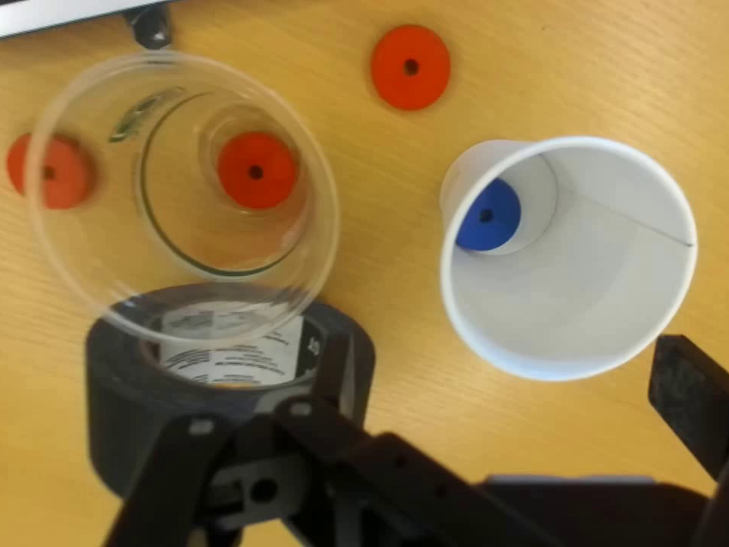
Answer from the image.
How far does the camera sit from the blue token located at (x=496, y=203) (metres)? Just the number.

0.279

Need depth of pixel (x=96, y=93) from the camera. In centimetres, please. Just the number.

26.9

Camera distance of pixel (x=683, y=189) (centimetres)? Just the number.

28.4

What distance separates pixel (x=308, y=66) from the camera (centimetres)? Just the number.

26.4

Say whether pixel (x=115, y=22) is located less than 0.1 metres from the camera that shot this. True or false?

False

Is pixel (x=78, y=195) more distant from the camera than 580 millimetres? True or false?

False

